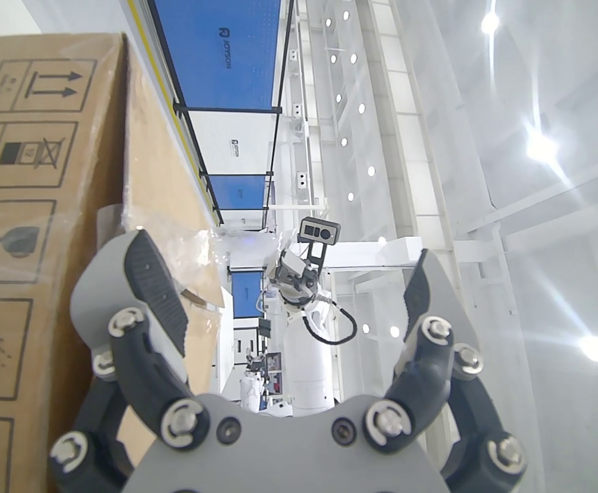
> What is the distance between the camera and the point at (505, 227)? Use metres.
3.997 m
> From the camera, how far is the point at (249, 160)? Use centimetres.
376.0 cm
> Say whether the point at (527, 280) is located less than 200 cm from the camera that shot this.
No
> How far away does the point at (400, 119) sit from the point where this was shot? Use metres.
5.067 m
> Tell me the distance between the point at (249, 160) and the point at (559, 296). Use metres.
4.327 m
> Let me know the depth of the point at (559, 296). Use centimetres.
330.8 cm
